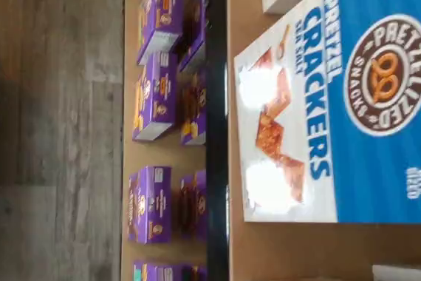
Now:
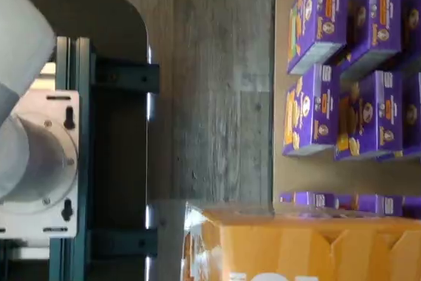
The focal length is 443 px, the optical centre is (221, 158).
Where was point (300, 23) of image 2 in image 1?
[144, 16]
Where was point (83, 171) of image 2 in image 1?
out of view
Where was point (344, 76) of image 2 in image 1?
[188, 70]
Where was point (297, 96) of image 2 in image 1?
[141, 82]
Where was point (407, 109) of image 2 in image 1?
hidden
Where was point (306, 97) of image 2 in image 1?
[147, 81]
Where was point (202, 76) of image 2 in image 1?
[52, 64]
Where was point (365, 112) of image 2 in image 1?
[201, 97]
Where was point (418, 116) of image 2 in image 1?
hidden
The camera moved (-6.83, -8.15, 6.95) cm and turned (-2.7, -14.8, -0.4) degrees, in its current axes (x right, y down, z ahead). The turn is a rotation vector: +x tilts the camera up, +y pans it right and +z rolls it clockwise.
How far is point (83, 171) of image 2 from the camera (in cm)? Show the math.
Match in image 1: out of view, so can't triangulate
Depth by eye ≈ 58.2 cm
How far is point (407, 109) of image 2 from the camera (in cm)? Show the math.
Match in image 1: hidden, so can't triangulate
Depth by eye ≈ 83.4 cm
